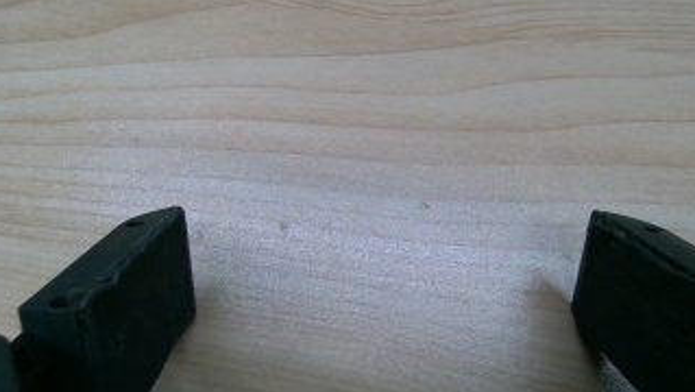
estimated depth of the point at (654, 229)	8.0 cm
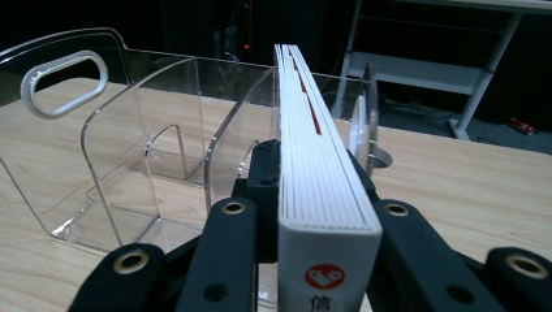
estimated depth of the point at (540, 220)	28.8 cm
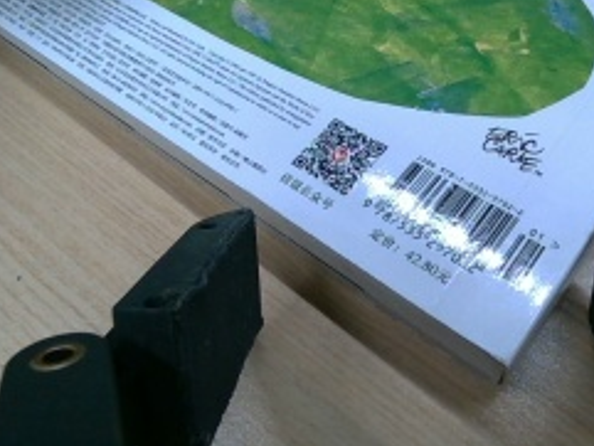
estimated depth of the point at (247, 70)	11.5 cm
